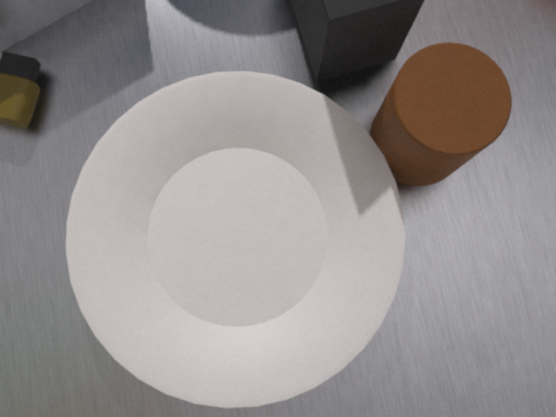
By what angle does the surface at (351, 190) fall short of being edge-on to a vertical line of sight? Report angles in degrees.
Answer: 70
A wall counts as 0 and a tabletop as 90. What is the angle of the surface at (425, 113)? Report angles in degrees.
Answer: 90
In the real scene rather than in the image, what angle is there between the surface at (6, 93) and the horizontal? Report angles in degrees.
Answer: 0
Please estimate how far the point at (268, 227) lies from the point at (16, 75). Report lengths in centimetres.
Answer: 13
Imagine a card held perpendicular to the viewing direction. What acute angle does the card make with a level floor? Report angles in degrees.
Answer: 10
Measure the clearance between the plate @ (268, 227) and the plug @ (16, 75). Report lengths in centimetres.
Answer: 4
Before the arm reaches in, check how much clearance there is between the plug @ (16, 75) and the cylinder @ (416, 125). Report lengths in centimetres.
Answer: 15
